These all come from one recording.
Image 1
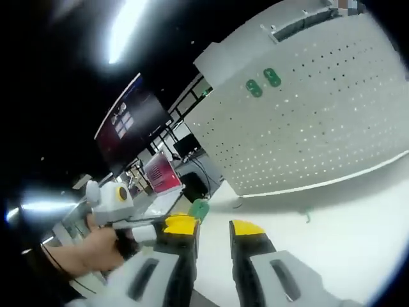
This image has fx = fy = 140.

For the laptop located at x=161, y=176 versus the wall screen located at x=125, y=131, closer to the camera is the wall screen.
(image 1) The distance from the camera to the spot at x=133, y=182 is four hundred thirty-one centimetres.
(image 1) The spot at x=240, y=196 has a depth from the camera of fifty-three centimetres.
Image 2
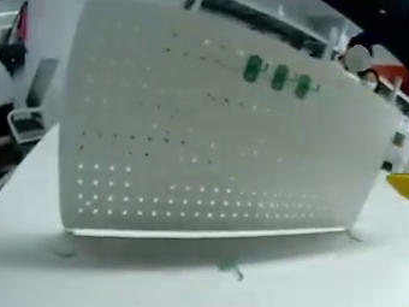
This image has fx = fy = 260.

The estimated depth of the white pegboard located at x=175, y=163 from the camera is forty-one centimetres.
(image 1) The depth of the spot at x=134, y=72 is one hundred ninety-four centimetres.
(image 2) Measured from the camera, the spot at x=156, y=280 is thirty-four centimetres away.
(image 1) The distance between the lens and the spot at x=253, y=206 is forty-three centimetres.
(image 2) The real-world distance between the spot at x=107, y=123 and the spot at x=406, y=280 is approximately seventy-one centimetres.
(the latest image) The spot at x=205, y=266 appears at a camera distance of thirty-nine centimetres.
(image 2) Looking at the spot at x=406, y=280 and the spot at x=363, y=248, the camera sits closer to the spot at x=406, y=280.
